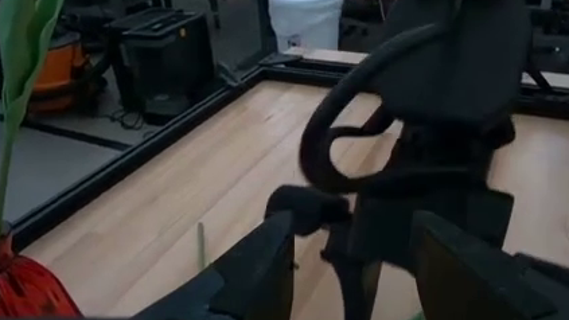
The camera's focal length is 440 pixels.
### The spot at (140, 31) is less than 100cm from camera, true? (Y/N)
N.

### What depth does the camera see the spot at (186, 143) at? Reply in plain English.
Somewhere near 58.9cm.

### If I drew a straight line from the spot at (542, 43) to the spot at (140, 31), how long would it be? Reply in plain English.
It's about 239.4cm.

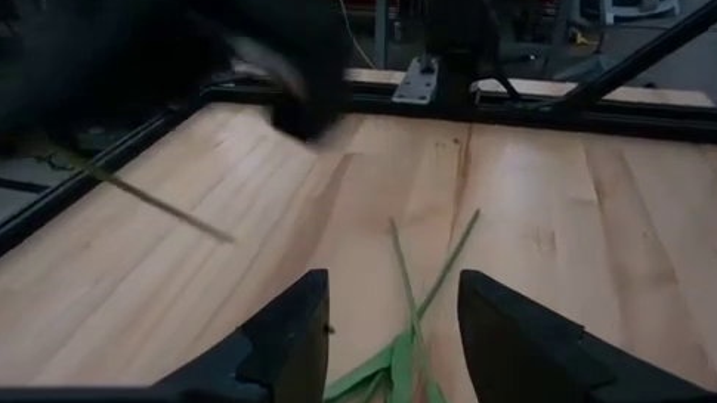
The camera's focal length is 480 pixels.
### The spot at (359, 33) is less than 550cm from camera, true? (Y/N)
Y.

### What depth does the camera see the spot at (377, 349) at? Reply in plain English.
Somewhere near 33.4cm.

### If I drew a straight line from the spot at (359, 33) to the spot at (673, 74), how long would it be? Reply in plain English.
It's about 192.8cm.

